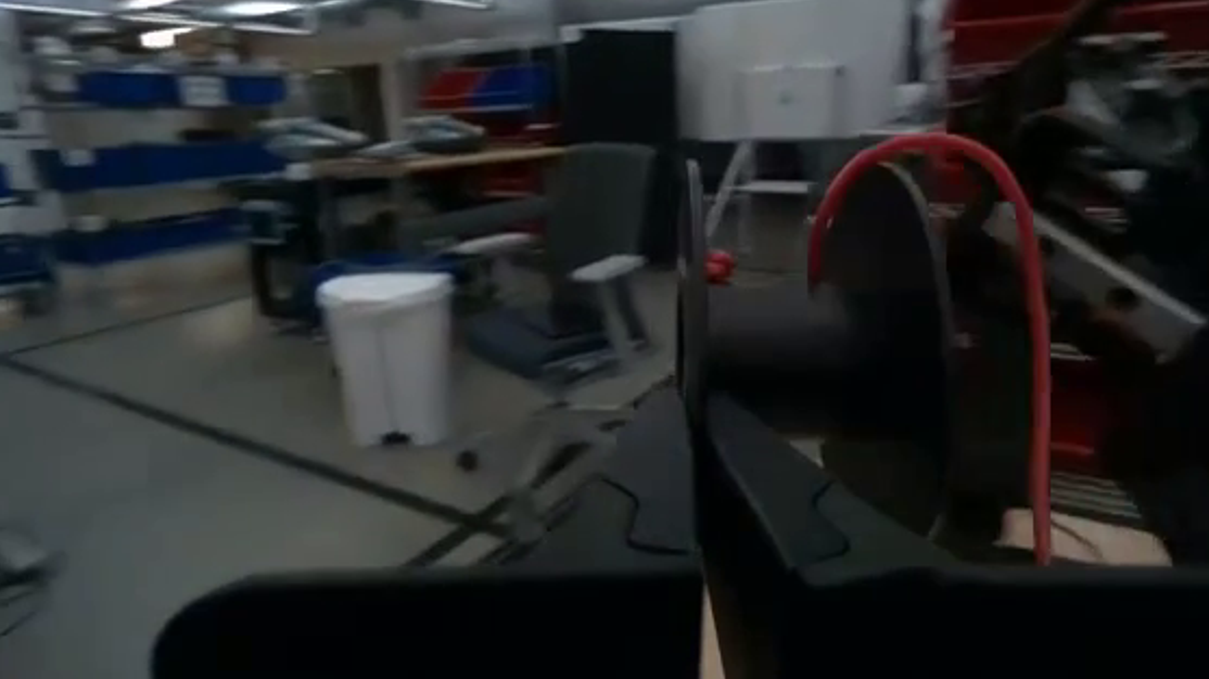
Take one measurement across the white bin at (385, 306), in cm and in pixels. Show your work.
True size ≈ 39.6 cm
Edges: (335, 359), (448, 359)
Size in pixels = 448 − 335 = 113 px
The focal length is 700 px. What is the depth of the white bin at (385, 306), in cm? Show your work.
Distance from the camera = focal length × true size / size in pixels = 700 × 39.6 / 113 = 245.3 cm
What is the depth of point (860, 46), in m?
4.57
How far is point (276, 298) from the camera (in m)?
3.89
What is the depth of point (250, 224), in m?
3.71
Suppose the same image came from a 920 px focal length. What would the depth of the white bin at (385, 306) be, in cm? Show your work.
Distance from the camera = focal length × true size / size in pixels = 920 × 39.6 / 113 = 322.4 cm
